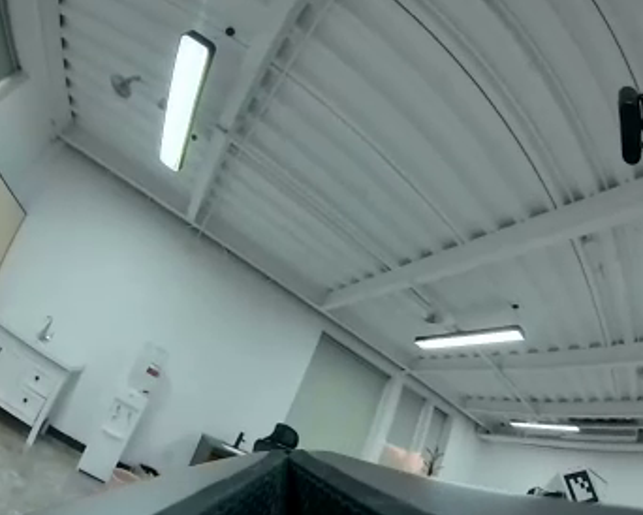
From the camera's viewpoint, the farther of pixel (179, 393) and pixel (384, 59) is pixel (179, 393).
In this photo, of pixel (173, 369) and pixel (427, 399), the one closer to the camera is pixel (173, 369).
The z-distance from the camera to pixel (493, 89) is 1.37 m.
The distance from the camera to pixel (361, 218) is 2.53 m.
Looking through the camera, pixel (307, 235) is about 3.01 m away.
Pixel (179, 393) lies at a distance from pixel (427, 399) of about 4.18 m.
